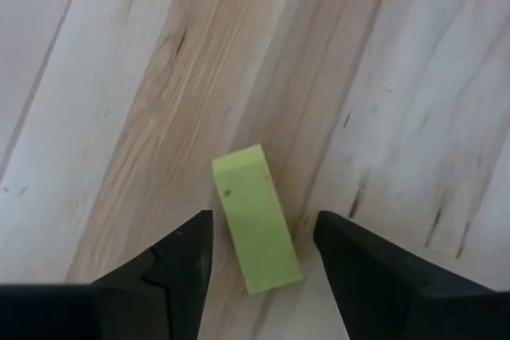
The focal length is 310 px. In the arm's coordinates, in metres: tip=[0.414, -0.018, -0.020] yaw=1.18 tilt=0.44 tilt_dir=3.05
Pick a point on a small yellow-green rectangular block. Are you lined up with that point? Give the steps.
Small yellow-green rectangular block: at (257, 231)
Where the gripper would land: (267, 223)
Error right in the picture ≈ -0.004 m
Error up in the picture ≈ -0.002 m
Picture right, in the arm's axes = (cos(yaw), sin(yaw)) = (cos(1.18), sin(1.18)) = (0.381, 0.925)
Picture up, in the arm's axes = (-sin(yaw), cos(yaw)) = (-0.925, 0.381)
Move = error right × picture right + error up × picture up = -0.004 × (0.381, 0.925) + (-0.002) × (-0.925, 0.381) = (0.000, -0.004) m
Goal = tip + move = (0.414, -0.018) + (0.000, -0.004) = (0.414, -0.022) m
Distance to move = √(0.000² + (-0.004)²) = 0.004 m
Lined up (within 0.02 m)? 0.004 < 0.02, so yes
